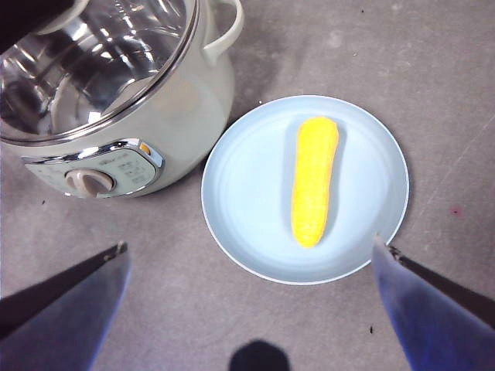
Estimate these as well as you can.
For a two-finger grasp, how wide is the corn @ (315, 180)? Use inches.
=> The corn @ (315, 180): about 1.3 inches.
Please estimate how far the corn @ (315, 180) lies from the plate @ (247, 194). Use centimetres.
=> About 8.0 centimetres apart.
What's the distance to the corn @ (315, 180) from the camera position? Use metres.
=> 0.323 metres.
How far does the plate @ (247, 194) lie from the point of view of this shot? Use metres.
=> Estimated at 0.369 metres.
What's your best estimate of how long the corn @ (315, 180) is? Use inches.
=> It comes to about 5.2 inches.
